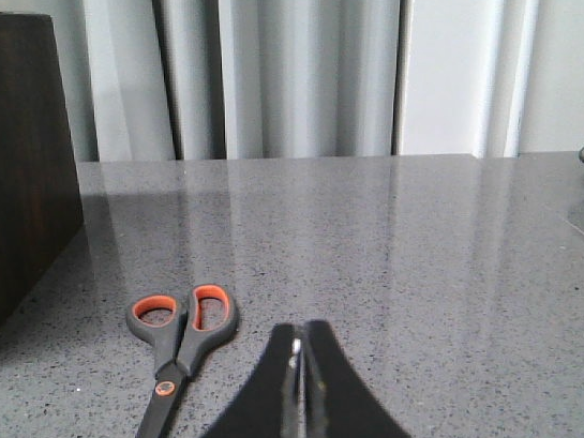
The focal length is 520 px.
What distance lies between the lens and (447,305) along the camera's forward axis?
1.307 feet

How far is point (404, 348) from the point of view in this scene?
34.9 cm

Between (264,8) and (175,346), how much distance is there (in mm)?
554

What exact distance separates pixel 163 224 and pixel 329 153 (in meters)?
0.333

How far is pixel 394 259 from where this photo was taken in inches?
18.68

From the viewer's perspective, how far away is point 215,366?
33.7 centimetres

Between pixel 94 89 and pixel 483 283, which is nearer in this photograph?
pixel 483 283

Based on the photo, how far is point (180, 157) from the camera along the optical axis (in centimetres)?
81.7

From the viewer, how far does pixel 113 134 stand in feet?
2.559

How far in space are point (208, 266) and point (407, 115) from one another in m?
0.441

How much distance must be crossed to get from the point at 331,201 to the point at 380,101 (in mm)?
229

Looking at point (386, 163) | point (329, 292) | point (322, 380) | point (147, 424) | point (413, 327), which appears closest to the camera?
point (322, 380)

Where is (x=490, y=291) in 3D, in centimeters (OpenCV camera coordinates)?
(15.8, 5.8, 41.8)

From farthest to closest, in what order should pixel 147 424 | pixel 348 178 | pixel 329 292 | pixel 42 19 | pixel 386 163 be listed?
pixel 386 163 > pixel 348 178 > pixel 42 19 > pixel 329 292 > pixel 147 424

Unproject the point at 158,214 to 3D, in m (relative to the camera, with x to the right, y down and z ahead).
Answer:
(-0.148, -0.005, 0.585)

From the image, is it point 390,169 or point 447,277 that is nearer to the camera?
point 447,277

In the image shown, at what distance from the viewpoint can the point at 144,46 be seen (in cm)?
73.7

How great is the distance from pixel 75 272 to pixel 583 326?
401 millimetres

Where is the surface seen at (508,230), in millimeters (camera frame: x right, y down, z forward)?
(220, 12, 531)

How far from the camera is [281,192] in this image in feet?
2.140

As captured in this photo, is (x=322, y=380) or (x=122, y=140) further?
(x=122, y=140)

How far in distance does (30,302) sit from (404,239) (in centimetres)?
33.1

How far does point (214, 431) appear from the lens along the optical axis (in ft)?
0.242
